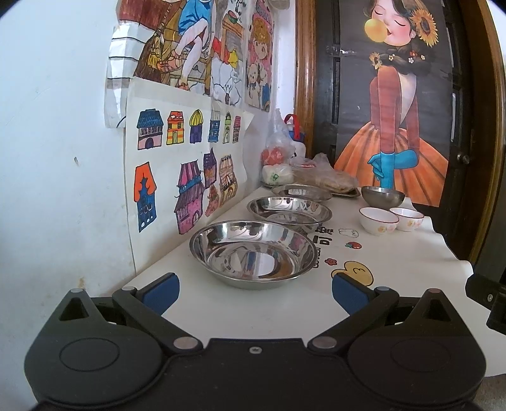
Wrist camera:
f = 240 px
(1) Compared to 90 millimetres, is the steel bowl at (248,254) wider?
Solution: Yep
